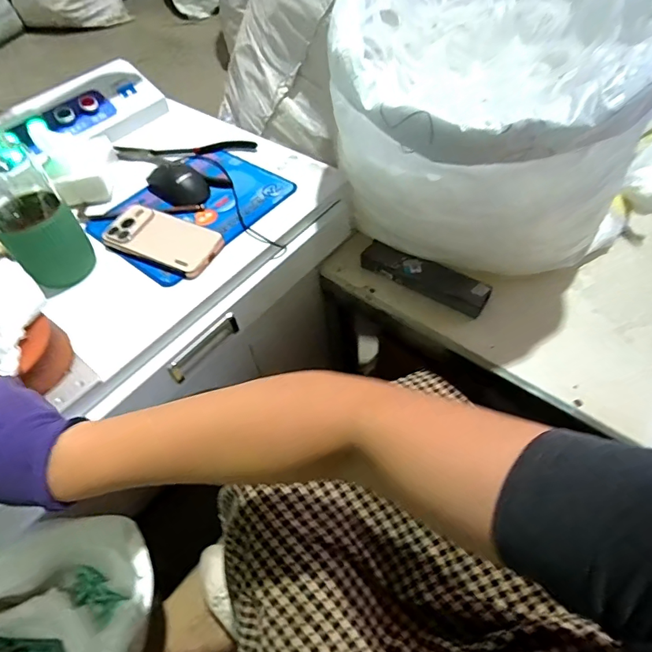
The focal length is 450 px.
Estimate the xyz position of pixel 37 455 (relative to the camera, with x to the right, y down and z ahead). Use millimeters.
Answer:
(-209, 94, 325)

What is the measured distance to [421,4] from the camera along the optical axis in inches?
21.51

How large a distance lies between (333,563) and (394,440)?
0.244 meters

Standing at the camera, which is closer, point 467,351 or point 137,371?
point 137,371

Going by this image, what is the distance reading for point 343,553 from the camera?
456 millimetres

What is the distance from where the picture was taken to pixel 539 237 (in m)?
0.591

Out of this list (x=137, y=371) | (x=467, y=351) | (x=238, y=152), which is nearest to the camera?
(x=137, y=371)

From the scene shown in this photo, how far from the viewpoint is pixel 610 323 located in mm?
641

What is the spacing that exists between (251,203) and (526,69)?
15.17 inches

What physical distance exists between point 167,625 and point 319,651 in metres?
0.542

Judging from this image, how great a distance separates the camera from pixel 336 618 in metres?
0.420

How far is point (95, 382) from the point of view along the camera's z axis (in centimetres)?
48.9

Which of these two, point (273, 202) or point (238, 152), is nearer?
point (273, 202)

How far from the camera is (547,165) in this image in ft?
1.381

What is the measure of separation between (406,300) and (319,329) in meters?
0.189

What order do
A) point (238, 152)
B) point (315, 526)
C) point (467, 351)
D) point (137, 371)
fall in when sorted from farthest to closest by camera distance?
point (238, 152) → point (467, 351) → point (137, 371) → point (315, 526)

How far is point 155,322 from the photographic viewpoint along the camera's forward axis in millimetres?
539

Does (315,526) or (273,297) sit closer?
(315,526)

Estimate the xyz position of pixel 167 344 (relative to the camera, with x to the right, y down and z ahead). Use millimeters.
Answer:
(-190, 23, 537)

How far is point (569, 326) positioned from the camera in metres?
0.636

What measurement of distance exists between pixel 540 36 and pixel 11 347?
2.239 ft

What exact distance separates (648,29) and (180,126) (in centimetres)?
65.9

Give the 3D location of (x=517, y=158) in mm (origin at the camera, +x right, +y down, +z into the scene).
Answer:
(178, -157, 417)
